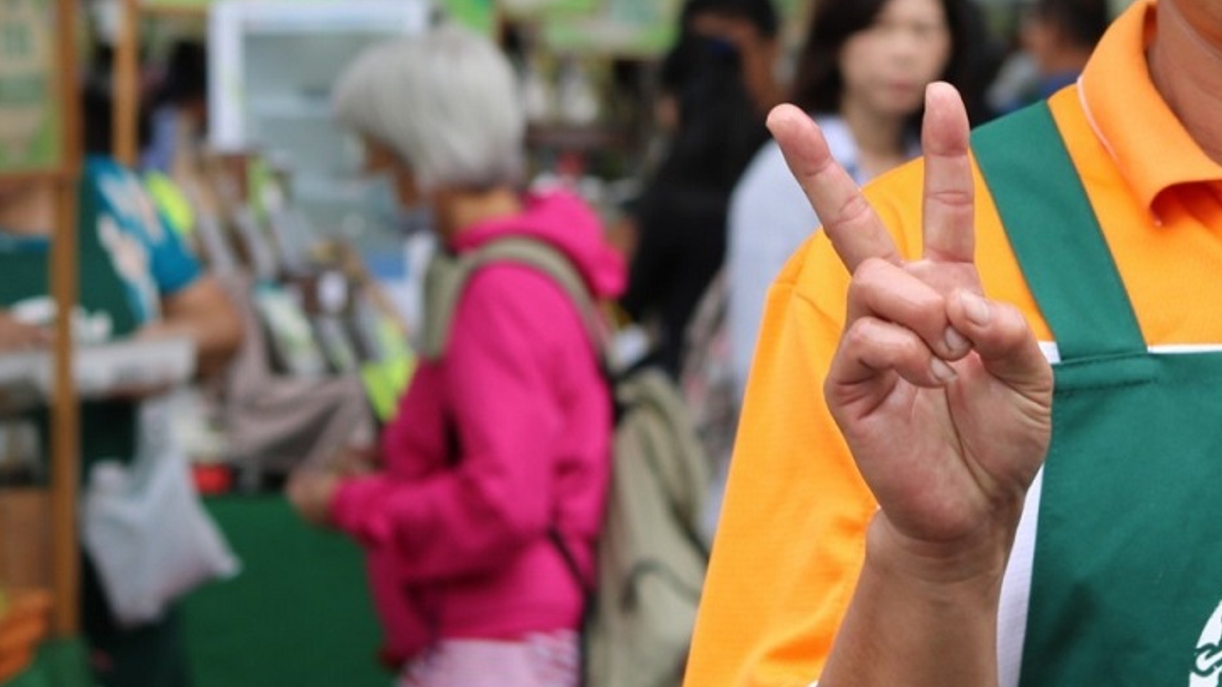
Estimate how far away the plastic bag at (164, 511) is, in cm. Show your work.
Endpoints: (143, 401), (198, 586)
Physical size ~ 34.0 cm
Size in the image = sqrt((198 - 143)**2 + (586 - 401)**2) = 193 px
Focal length ~ 2680 px
Depth = focal length * physical size / size in the image = 2680 * 34.0 / 193 = 472.1 cm
